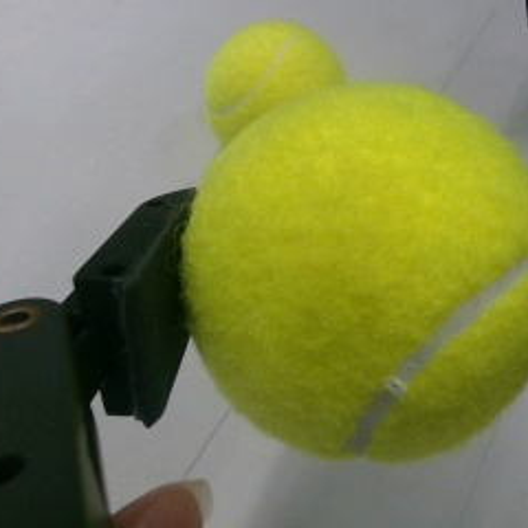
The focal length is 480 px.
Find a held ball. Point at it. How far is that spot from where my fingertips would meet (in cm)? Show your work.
Where the fingertips would meet: pixel (348, 243), depth ≈ 10.8 cm
Held ball: pixel (269, 69), depth ≈ 19.0 cm
Forward = object depth - fingertip depth = 19.0 - 10.8 = 8.2 cm
Right of the fingertips ≈ -2.8 cm
Down from the fingertips ≈ -7.3 cm
Total distance = sqrt(forward^2 + right^2 + down^2) = sqrt(8.2^2 + (-2.8)^2 + (-7.3)^2) = 11.3 cm
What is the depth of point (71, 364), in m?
0.07
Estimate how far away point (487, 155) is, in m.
0.08
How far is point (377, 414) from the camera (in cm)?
7.6
